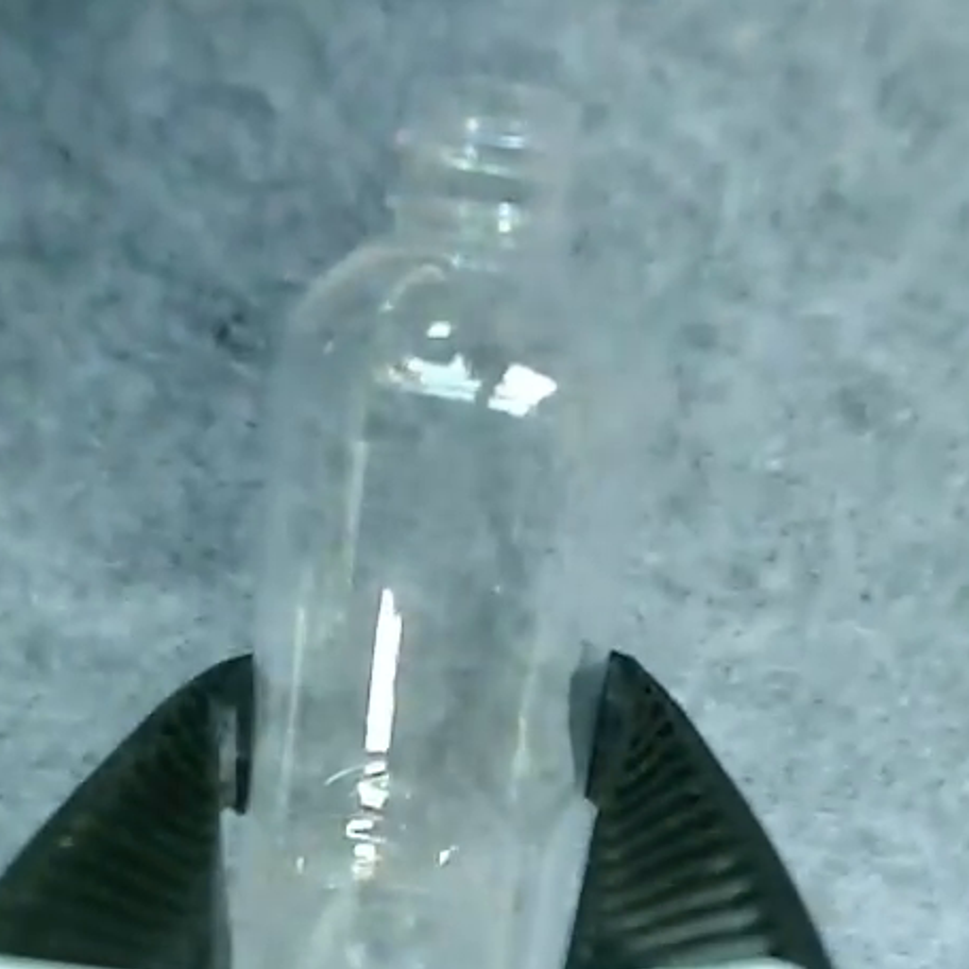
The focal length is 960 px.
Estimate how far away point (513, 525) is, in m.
0.121
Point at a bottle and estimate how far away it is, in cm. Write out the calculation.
Pixel: (415, 659)
Opposite edges: (265, 541), (549, 562)
Apparent size = sqrt((549 - 265)^2 + (562 - 541)^2) = 285 px
Real size: about 3.8 cm
Distance from the camera = focal length * real size / apparent size = 960 * 3.8 / 285 = 12.8 cm
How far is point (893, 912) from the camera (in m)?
0.154
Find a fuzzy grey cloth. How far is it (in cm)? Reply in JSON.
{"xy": [32, 253], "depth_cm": 11.6}
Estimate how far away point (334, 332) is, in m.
0.116
